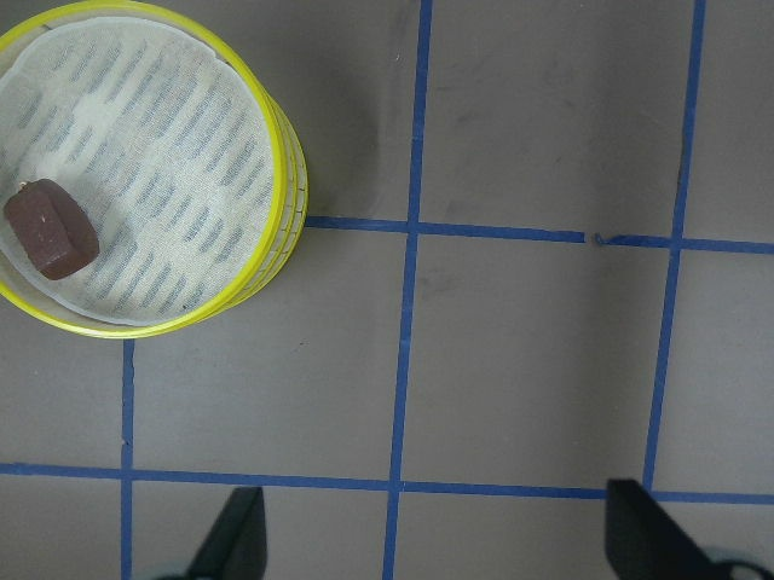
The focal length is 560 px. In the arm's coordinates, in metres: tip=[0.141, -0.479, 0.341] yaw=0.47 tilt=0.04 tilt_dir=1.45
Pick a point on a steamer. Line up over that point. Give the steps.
Steamer: at (151, 169)
Spot straight below the gripper: (395, 333)
Offset right in the picture ≈ -0.174 m
Offset up in the picture ≈ 0.133 m
Picture right, in the arm's axes = (cos(yaw), sin(yaw)) = (cos(0.47), sin(0.47)) = (0.892, 0.453)
Picture up, in the arm's axes = (-sin(yaw), cos(yaw)) = (-0.453, 0.892)
Move = offset right · picture right + offset up · picture up = -0.174 · (0.892, 0.453) + 0.133 · (-0.453, 0.892) = (-0.215, 0.040) m
Target = tip + move = (0.141, -0.479) + (-0.215, 0.040) = (-0.074, -0.439) m
Length of the move = √((-0.215)² + 0.040²) = 0.219 m
Already lined up (within 0.02 m)? 0.219 ≥ 0.02, so no
